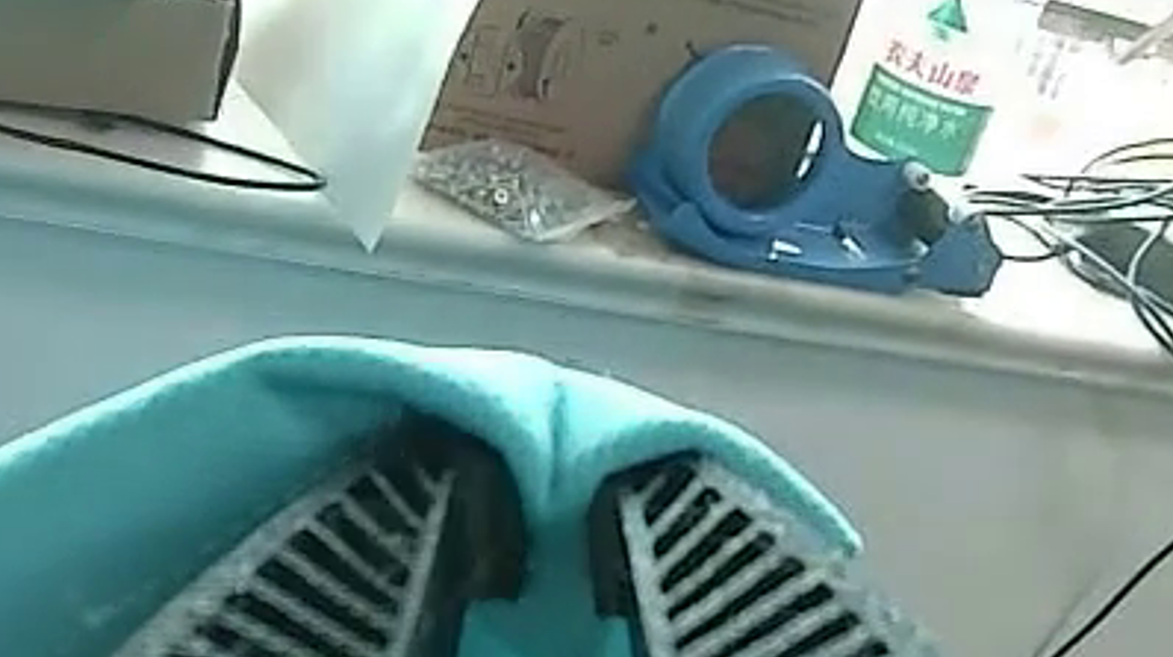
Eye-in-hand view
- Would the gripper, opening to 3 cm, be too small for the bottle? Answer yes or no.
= yes
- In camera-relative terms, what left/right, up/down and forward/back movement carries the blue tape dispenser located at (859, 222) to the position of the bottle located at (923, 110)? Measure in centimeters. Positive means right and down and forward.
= (3.1, -4.6, 2.3)
